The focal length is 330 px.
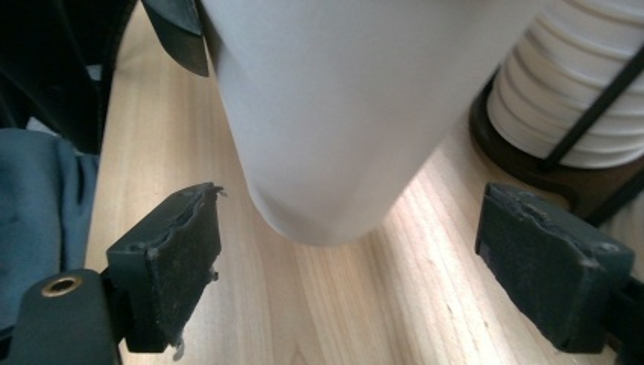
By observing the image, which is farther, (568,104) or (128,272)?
(568,104)

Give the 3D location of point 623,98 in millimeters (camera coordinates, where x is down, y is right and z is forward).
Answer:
(-35, 125, 136)

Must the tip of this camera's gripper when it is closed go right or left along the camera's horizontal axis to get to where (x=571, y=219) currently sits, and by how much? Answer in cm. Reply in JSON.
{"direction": "right", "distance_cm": 4.6}

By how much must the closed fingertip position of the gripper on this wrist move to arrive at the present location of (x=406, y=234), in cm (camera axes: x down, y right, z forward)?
(2.4, 4.0, 7.7)

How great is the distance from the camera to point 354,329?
0.168m

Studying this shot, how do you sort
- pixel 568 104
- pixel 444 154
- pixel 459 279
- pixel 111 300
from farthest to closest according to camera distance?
pixel 444 154
pixel 459 279
pixel 568 104
pixel 111 300

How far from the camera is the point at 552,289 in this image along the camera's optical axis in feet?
0.226

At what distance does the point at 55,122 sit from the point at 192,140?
0.769 ft

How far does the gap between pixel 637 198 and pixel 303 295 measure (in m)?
0.157

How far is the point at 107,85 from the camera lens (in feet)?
1.041

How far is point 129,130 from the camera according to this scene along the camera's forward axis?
10.55 inches

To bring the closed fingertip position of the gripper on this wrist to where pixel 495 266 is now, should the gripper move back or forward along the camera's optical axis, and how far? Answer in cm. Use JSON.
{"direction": "back", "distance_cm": 2.4}

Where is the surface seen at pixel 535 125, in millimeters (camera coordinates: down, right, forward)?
(-30, 113, 172)

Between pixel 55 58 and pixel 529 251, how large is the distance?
417mm

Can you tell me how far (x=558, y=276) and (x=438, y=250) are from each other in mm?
117

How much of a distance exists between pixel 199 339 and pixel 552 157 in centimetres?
21.2

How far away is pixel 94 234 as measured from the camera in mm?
221

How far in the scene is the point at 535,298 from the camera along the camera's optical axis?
2.91 inches

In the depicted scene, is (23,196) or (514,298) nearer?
(514,298)

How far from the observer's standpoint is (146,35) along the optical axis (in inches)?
13.18

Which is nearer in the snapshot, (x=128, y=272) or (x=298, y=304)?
(x=128, y=272)

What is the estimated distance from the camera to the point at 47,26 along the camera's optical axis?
0.300 meters

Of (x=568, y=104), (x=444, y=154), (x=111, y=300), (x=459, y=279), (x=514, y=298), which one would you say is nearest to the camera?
(x=111, y=300)

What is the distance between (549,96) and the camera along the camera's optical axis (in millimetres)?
157

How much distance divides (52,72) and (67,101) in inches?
1.32

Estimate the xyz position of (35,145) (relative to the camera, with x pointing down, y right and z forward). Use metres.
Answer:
(-0.030, -0.231, 0.265)

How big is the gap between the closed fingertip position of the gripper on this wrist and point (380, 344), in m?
0.091
